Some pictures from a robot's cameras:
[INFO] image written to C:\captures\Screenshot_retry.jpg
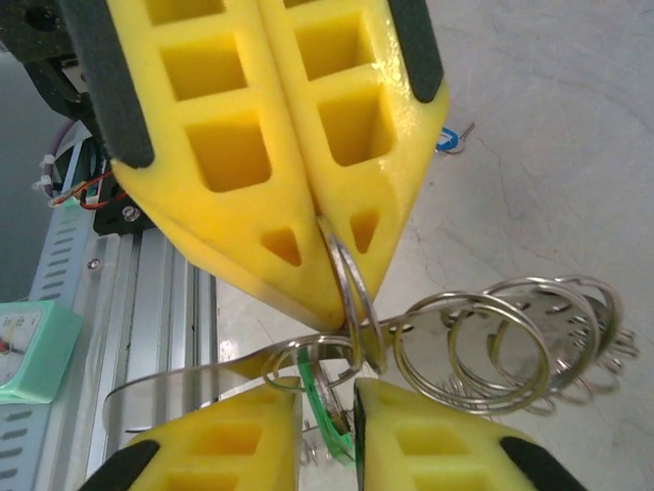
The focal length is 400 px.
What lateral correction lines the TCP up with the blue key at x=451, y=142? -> 10.4 centimeters right
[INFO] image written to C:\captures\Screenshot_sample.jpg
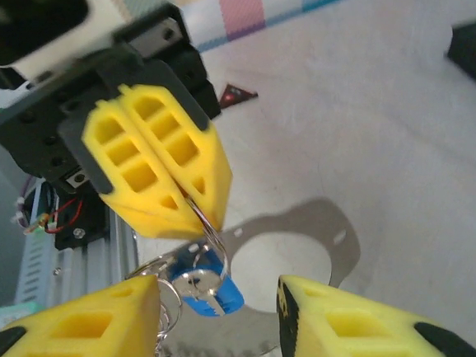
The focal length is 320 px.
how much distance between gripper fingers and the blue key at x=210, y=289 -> 3.3 centimeters
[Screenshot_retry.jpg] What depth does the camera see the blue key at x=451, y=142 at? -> 33.2 centimeters
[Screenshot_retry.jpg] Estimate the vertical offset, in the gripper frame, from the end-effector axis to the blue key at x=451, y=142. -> 0.3 centimeters up
